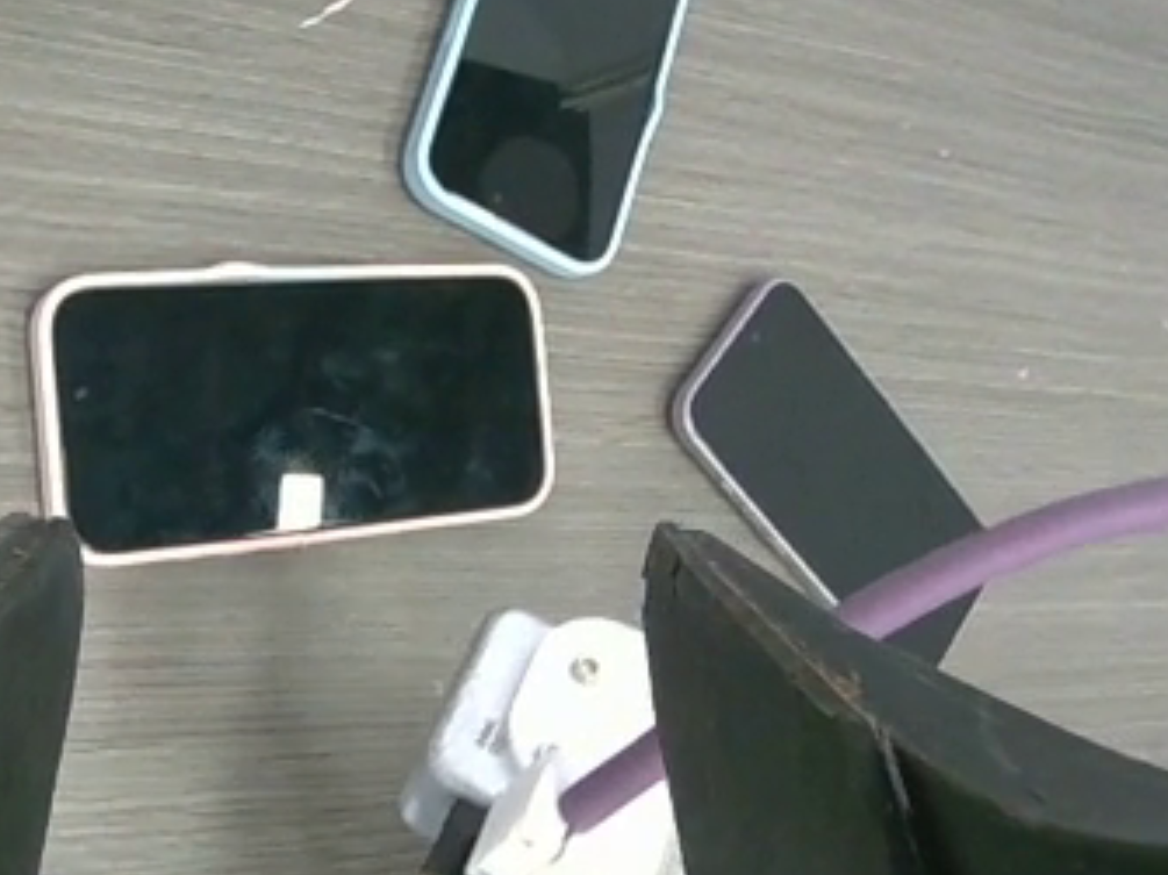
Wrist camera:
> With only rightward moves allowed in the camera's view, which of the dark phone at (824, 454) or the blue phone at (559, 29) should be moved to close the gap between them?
the blue phone
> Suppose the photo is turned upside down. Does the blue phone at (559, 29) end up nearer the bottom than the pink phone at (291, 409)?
yes
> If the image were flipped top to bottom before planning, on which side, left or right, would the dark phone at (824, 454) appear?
right
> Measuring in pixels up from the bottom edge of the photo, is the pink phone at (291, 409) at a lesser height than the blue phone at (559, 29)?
yes
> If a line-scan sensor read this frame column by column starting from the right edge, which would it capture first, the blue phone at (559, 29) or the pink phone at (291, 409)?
the blue phone
